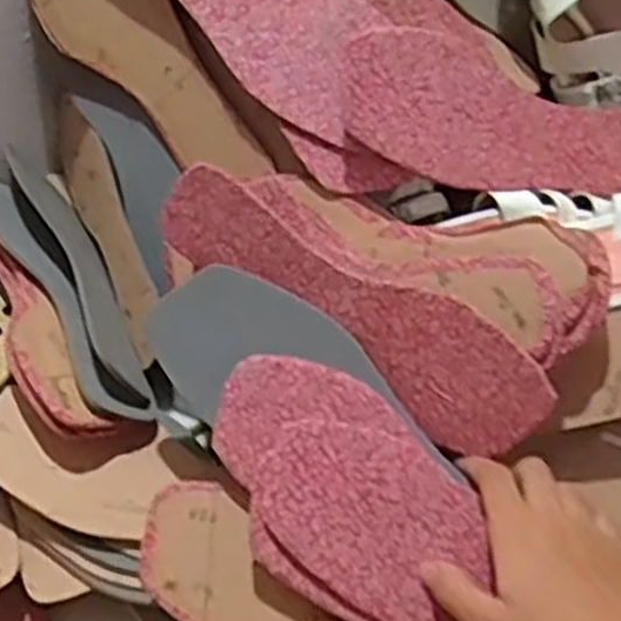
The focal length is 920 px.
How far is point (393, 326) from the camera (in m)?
0.517
